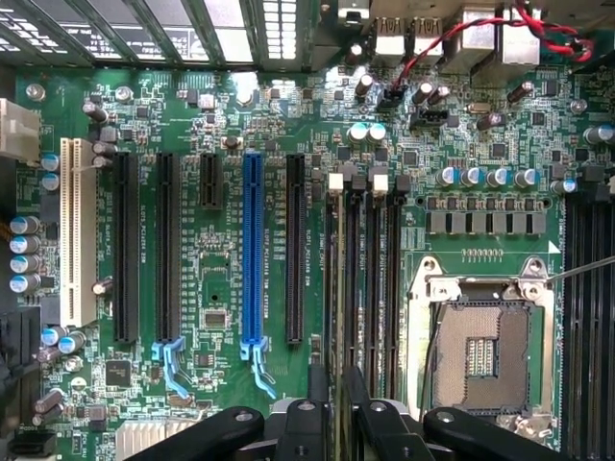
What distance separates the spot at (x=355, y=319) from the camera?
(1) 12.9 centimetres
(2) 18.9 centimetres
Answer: (2) 18.9 centimetres
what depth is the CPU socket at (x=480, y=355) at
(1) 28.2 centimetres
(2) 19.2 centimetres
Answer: (2) 19.2 centimetres
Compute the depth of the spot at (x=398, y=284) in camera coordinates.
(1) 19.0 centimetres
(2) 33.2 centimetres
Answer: (1) 19.0 centimetres
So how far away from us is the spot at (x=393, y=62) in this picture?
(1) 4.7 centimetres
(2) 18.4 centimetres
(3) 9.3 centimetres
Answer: (2) 18.4 centimetres
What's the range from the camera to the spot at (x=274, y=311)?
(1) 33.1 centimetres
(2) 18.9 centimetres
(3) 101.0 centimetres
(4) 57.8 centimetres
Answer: (2) 18.9 centimetres
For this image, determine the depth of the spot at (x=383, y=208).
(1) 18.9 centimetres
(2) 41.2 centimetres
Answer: (1) 18.9 centimetres
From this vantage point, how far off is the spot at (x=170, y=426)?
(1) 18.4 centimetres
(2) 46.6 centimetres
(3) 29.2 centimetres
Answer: (1) 18.4 centimetres
